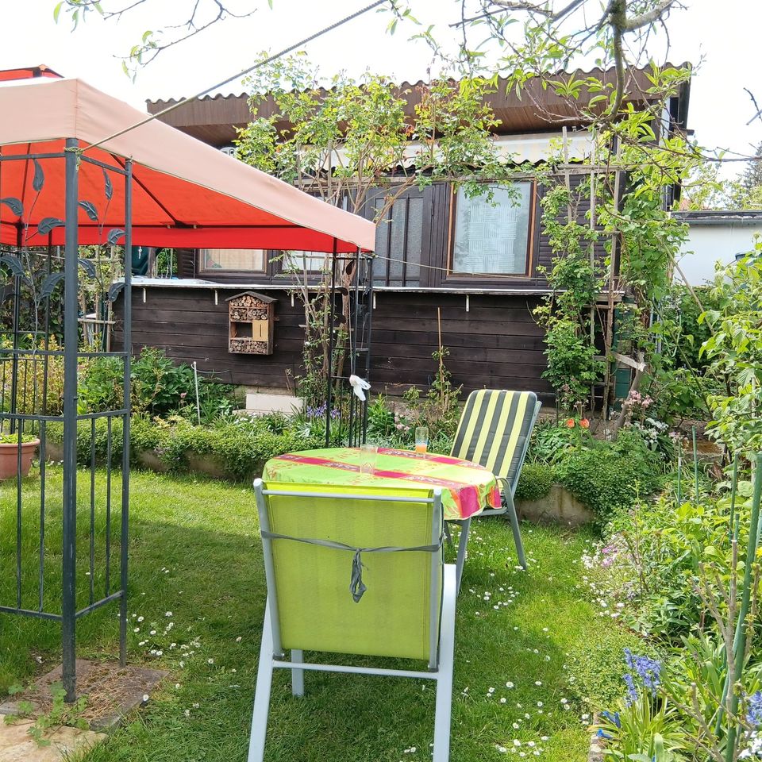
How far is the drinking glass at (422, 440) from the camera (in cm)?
380.7
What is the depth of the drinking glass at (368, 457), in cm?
347.7
